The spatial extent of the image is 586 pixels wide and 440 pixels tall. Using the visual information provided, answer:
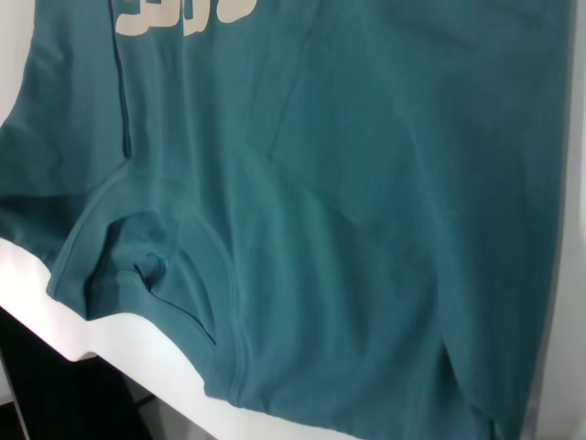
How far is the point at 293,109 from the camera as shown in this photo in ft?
0.824

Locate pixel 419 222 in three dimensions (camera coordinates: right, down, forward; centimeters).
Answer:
(4.5, 0.0, 20.4)

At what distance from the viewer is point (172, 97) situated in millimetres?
328

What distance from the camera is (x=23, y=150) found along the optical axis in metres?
0.449

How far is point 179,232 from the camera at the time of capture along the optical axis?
1.073 feet

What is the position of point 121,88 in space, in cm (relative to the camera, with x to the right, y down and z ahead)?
(-11.8, -8.9, 37.3)

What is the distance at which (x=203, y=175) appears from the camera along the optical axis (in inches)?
11.98

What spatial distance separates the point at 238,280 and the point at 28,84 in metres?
0.275

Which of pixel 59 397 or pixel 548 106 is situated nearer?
pixel 548 106

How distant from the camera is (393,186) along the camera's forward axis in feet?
0.699

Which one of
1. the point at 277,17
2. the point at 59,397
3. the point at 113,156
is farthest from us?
the point at 59,397

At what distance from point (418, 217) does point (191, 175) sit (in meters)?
0.155

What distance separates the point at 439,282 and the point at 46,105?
37.2cm

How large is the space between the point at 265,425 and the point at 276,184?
0.129 metres

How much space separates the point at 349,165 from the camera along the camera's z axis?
229mm

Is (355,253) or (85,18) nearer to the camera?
(355,253)

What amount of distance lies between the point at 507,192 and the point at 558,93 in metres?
0.033

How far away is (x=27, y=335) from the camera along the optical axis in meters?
0.756

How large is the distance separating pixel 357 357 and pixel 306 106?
11.1cm

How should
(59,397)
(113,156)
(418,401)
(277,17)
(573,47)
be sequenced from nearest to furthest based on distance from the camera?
(573,47)
(418,401)
(277,17)
(113,156)
(59,397)

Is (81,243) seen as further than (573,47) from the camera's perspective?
Yes

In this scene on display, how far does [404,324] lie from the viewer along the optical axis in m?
0.214

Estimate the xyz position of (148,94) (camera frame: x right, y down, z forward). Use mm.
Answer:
(-93, -80, 348)
